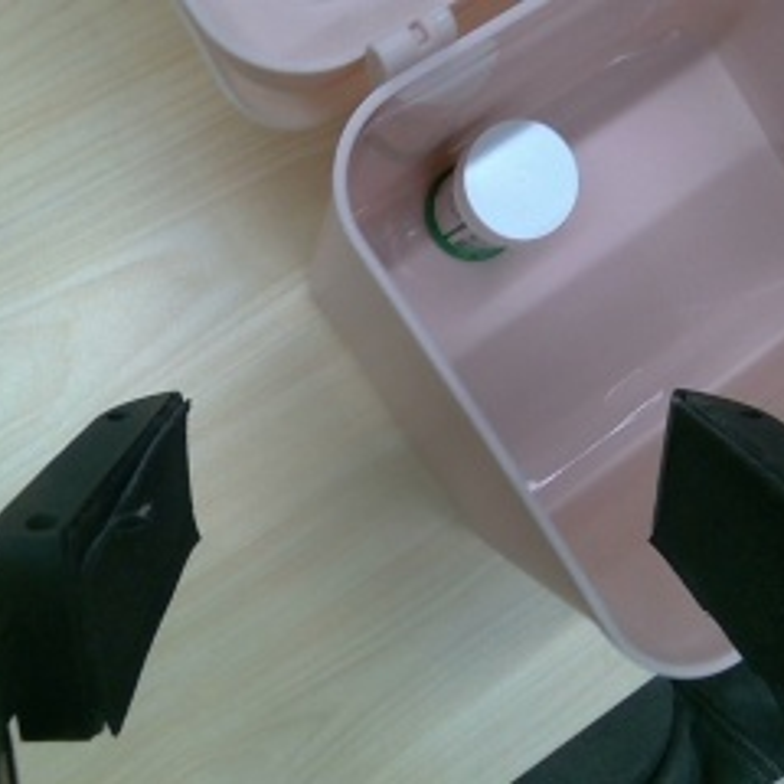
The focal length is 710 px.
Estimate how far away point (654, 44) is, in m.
0.300
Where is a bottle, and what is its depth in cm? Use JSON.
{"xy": [504, 184], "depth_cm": 23.3}
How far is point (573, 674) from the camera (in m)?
0.299
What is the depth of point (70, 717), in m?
0.069
